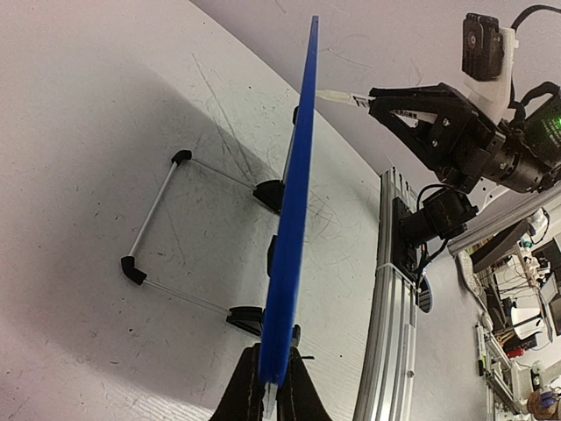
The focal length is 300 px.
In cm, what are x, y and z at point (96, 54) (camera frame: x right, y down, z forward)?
(-22.9, -19.5, 30.8)

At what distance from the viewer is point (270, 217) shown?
0.37 m

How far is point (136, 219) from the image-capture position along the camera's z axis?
251 millimetres

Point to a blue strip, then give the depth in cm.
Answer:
[294, 219], 7.0 cm

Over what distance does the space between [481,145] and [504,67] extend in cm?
6.9

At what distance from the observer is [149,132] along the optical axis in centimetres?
30.8

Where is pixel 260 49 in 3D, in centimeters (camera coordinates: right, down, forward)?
(-2.7, -33.9, 59.2)

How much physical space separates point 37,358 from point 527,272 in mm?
3549

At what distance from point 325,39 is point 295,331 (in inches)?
21.64

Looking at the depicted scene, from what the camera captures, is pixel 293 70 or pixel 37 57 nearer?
pixel 37 57

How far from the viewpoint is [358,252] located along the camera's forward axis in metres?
0.45

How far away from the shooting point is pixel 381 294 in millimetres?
428

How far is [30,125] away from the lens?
0.703ft

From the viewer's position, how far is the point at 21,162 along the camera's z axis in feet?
0.64

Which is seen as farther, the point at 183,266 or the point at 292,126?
the point at 292,126

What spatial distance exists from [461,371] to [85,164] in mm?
759

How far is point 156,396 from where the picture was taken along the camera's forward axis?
0.18 m

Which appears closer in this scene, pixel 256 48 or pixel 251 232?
pixel 251 232
